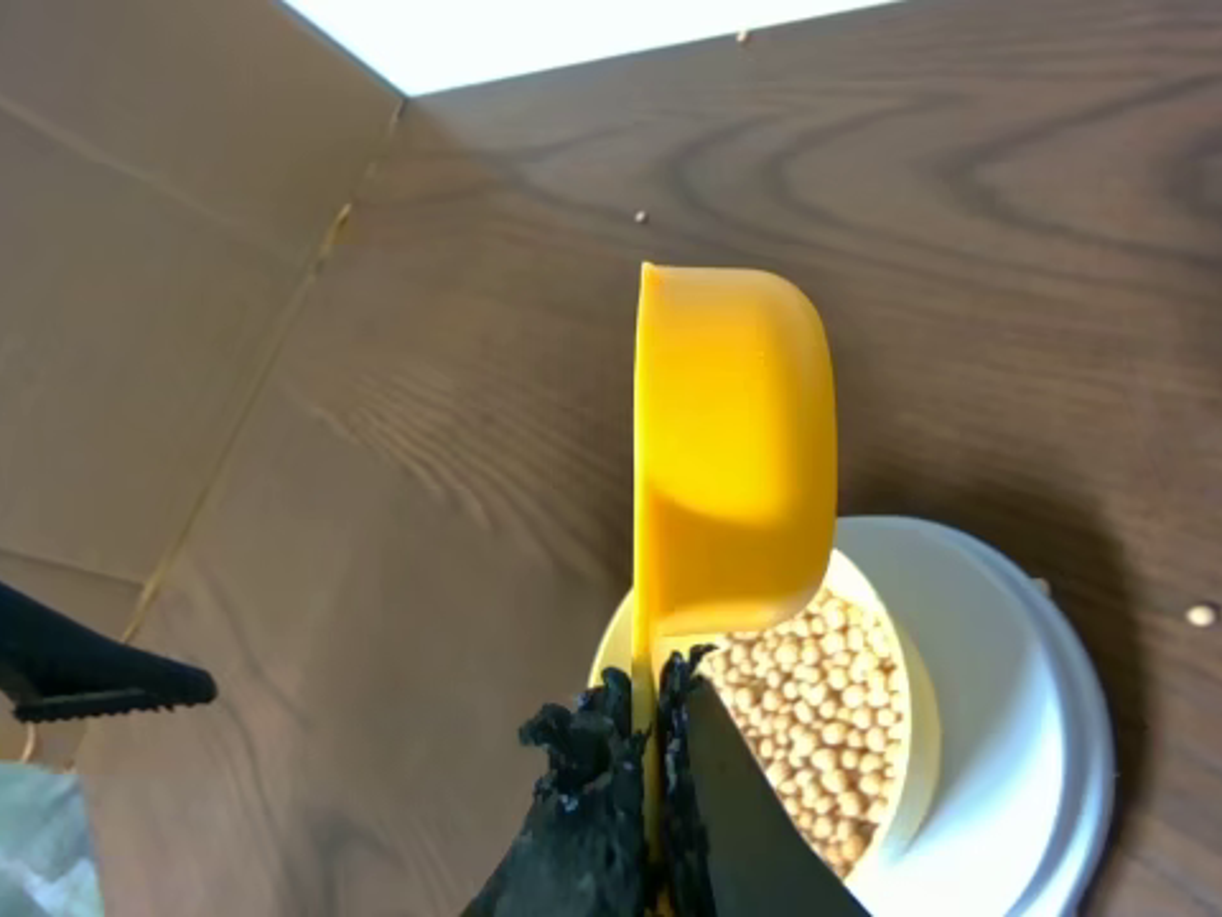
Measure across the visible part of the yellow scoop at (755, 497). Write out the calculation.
Physical size: about 2.6 cm
Endpoints: (633, 496), (832, 498)
Size in pixels = sqrt((832 - 633)^2 + (498 - 496)^2) = 199 px
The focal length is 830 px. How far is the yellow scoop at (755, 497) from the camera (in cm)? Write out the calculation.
Depth = focal length * physical size / size in pixels = 830 * 2.6 / 199 = 10.8 cm
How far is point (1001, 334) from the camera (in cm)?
32.4
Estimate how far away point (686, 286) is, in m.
0.114
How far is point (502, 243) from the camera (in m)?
0.639
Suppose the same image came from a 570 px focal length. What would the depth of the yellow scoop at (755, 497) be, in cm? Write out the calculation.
Depth = focal length * physical size / size in pixels = 570 * 2.6 / 199 = 7.4 cm
